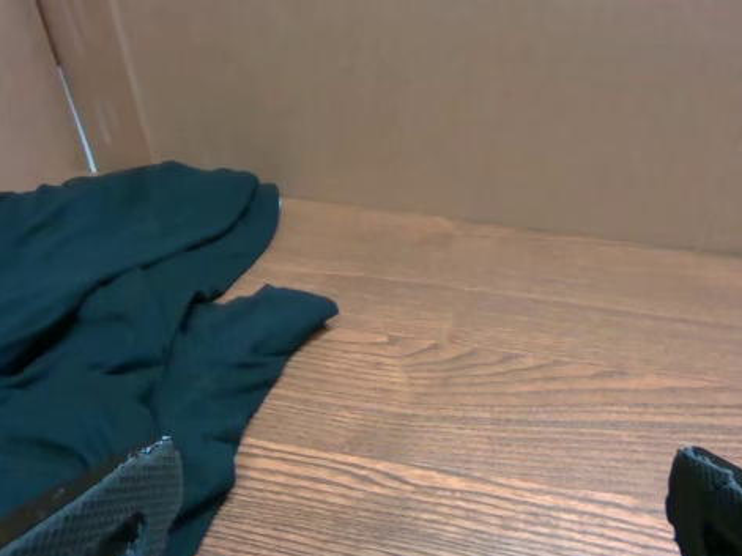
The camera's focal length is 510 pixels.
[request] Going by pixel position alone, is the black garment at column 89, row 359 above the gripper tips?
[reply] Yes.
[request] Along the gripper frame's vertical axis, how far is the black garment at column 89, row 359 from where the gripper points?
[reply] The gripper's vertical error to the black garment at column 89, row 359, expressed in its own frame, is 11.1 cm down.
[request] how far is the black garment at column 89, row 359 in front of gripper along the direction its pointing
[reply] Along the gripper's pointing direction, the black garment at column 89, row 359 lies ahead of the fingertips by 19.4 cm.
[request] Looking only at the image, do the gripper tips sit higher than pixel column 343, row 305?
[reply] No.
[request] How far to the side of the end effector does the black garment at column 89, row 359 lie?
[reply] Compared with the fingertips, the black garment at column 89, row 359 sits off to the side by 21.4 cm left.
